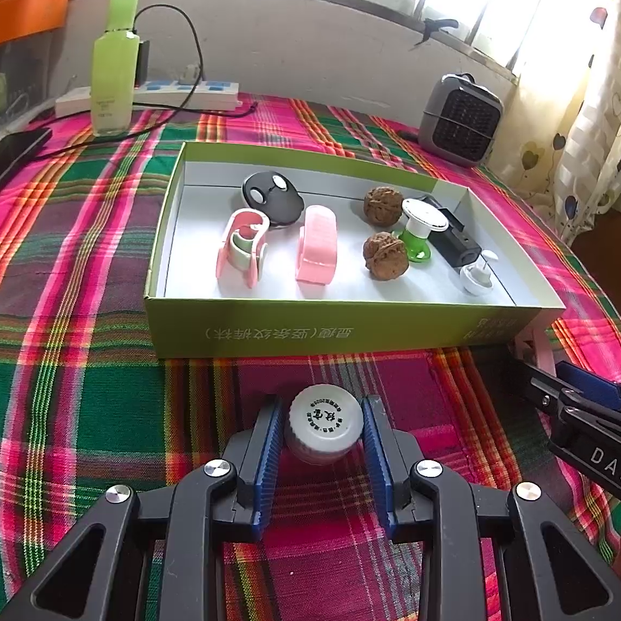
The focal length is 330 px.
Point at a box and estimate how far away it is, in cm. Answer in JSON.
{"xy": [200, 315], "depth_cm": 11.0}
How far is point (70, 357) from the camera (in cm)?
11.3
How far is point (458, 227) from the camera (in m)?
0.230
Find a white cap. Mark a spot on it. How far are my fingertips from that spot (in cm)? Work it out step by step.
Where the fingertips would meet: at (320, 407), depth ≈ 13.1 cm
White cap: at (325, 417), depth ≈ 11.2 cm
Ahead = object depth - fingertip depth = 11.2 - 13.1 = -1.9 cm
Right of the fingertips ≈ 0.2 cm
Down from the fingertips ≈ -0.1 cm
Total distance = √(ahead² + right² + down²) = √((-1.9)² + 0.2² + (-0.1)²) = 1.9 cm
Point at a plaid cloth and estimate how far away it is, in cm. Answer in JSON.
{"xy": [40, 305], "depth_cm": 12.2}
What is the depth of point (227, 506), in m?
0.069
